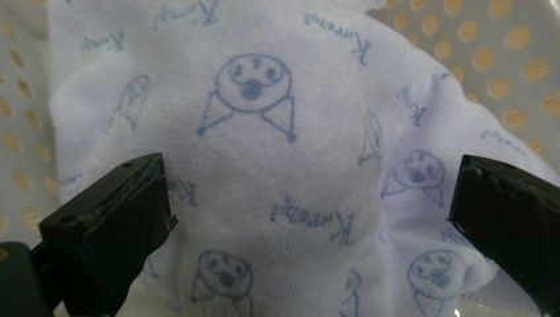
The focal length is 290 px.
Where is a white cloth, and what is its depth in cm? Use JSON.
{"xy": [278, 164], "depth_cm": 8.3}
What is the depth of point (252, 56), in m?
0.085
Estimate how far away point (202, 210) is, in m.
0.080
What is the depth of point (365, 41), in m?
0.086
